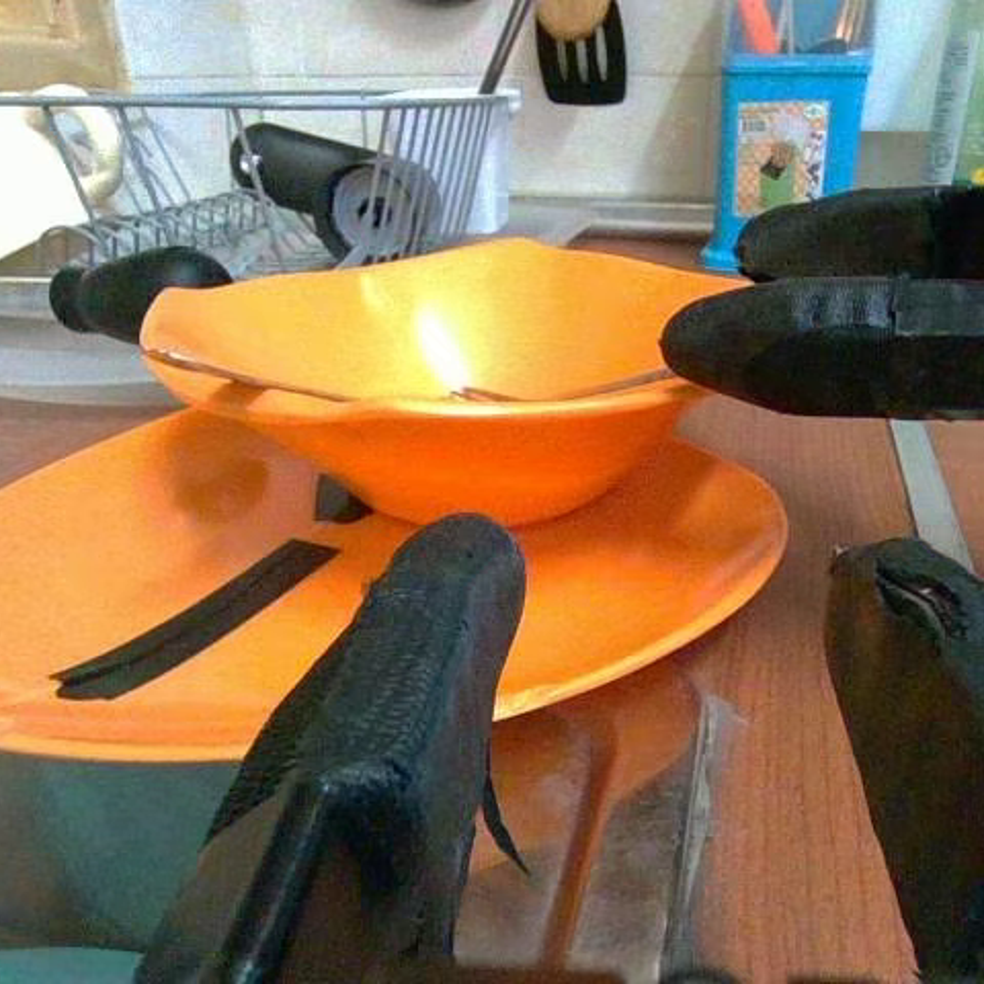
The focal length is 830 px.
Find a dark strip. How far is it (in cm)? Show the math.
Position in the image: (191, 618)
Opposite edges: (67, 698), (332, 547)
Size in the image = √((332 − 67)² + (698 − 547)²) = 305 px
Physical size ≈ 7.9 cm
Distance = focal length × physical size ÷ size in the image = 830 × 7.9 ÷ 305 = 21.5 cm
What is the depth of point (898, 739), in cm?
8.1
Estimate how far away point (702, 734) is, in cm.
18.5
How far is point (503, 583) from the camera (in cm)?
9.3
